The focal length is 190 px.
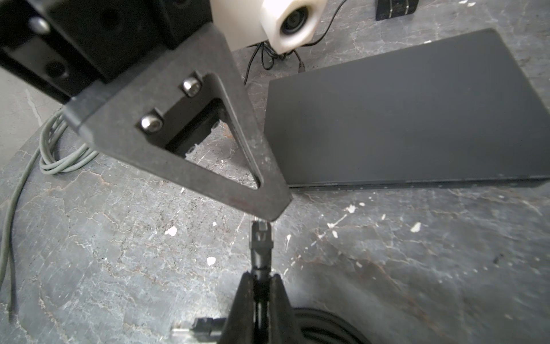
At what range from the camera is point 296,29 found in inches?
4.70

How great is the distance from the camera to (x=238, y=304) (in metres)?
0.068

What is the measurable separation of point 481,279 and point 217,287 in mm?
155

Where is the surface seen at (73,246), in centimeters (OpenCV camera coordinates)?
(-21.2, 7.8, 21.5)

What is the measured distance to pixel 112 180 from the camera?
0.798 ft

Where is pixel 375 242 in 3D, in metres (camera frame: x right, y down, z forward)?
(0.071, 0.041, 0.121)

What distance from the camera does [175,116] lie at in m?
0.081

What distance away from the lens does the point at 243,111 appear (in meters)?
0.084

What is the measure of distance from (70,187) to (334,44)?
1.261 feet

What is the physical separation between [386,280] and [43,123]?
0.648 m

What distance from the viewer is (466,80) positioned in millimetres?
120

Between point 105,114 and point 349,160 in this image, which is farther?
point 349,160

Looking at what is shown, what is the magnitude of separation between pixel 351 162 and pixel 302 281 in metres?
0.079

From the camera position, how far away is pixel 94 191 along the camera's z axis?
0.246 meters

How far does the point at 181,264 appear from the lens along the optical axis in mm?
161

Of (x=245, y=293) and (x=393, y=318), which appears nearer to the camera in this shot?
(x=245, y=293)

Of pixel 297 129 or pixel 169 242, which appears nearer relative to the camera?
pixel 297 129

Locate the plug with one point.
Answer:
(261,238)
